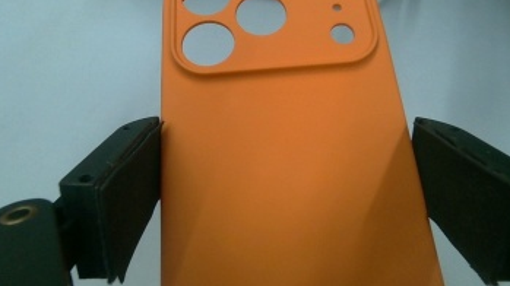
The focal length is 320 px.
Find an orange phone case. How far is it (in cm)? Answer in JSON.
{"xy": [292, 206], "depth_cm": 8.0}
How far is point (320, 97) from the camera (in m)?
0.09
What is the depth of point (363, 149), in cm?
8.5
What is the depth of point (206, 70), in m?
0.09
